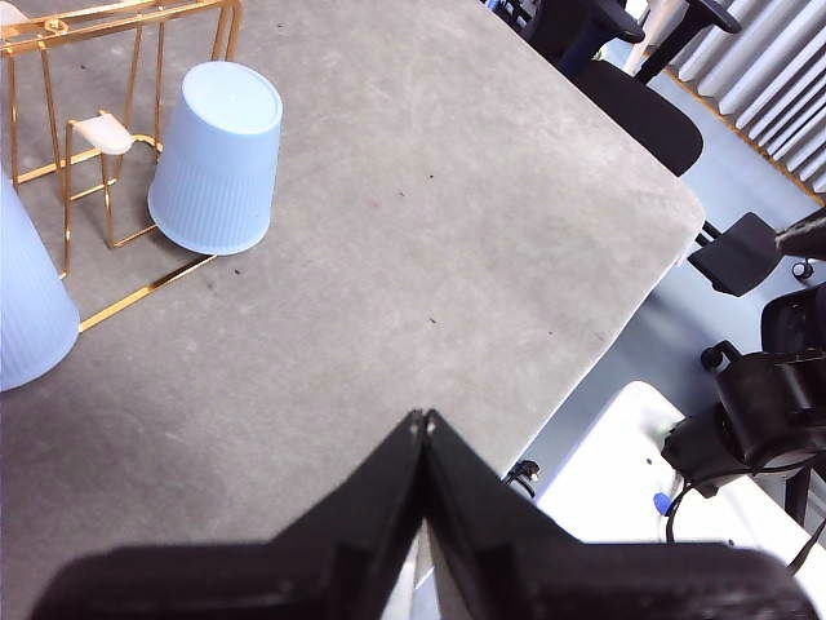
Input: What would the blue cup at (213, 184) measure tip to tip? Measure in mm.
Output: 130 millimeters
